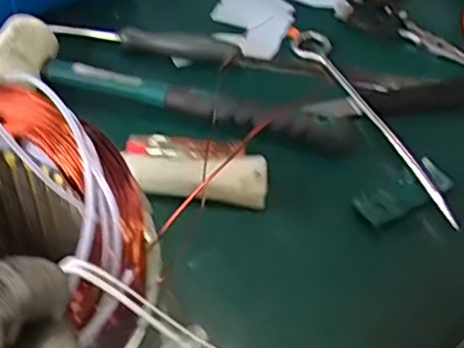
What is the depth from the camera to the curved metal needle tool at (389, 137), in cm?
48.6
